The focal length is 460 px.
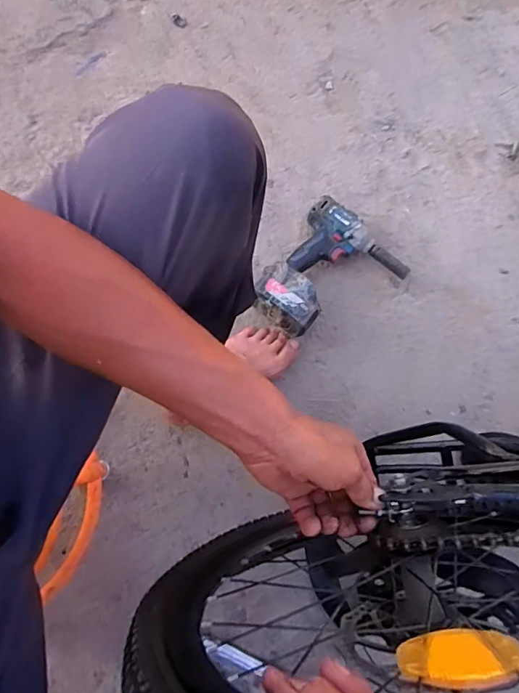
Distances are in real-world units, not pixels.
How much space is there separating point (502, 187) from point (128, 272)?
852 mm

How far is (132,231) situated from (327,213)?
53.8cm

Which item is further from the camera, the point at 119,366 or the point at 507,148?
the point at 507,148

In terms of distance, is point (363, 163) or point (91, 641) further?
point (363, 163)

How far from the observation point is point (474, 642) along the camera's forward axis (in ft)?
0.92

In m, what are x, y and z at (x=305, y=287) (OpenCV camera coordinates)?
(0.075, -0.103, 0.748)

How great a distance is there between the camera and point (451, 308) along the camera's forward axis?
832mm

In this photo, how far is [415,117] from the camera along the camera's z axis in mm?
900

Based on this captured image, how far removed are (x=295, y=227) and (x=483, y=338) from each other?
1.296 ft

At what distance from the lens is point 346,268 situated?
2.750ft

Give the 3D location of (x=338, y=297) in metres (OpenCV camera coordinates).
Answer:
(0.143, -0.095, 0.826)

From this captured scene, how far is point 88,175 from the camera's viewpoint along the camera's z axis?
0.33m

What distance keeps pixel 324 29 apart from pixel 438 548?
0.99 meters

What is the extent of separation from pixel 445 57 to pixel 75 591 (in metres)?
1.21

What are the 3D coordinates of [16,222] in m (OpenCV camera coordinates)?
(-0.150, -0.078, 0.272)

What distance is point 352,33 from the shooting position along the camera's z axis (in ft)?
3.02

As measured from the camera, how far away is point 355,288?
833 millimetres

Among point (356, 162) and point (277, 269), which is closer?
point (277, 269)

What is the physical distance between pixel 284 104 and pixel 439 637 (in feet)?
2.92

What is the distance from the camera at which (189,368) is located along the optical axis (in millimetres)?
324

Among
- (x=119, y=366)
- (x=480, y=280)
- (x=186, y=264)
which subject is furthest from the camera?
(x=480, y=280)

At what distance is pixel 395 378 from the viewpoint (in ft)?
2.65

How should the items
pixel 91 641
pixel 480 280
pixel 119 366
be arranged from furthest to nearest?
1. pixel 480 280
2. pixel 91 641
3. pixel 119 366
